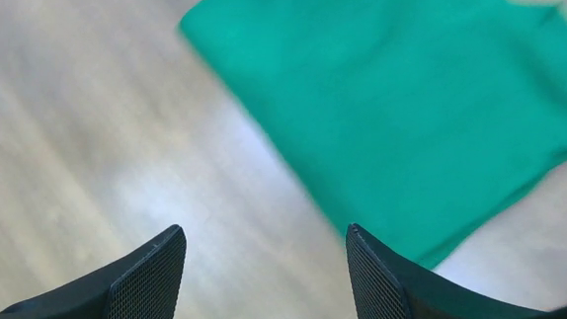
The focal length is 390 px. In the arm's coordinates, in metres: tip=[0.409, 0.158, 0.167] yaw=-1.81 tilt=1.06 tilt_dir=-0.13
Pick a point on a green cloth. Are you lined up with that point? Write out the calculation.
Green cloth: pixel (418, 97)
Where the gripper would land if lowered straight down: (307, 242)
Error right in the image ≈ 0.085 m
Error up in the image ≈ 0.103 m
Image right, in the arm's axes = (cos(yaw), sin(yaw)) = (cos(-1.81), sin(-1.81)) = (-0.237, -0.972)
Image up, in the arm's axes = (-sin(yaw), cos(yaw)) = (0.972, -0.237)
Move = error right × image right + error up × image up = 0.085 × (-0.237, -0.972) + 0.103 × (0.972, -0.237) = (0.080, -0.107) m
Goal = tip + move = (0.409, 0.158) + (0.080, -0.107) = (0.489, 0.051) m
Length of the move = √(0.080² + (-0.107)²) = 0.134 m
Lined up (within 0.02 m)? 0.134 ≥ 0.02, so no
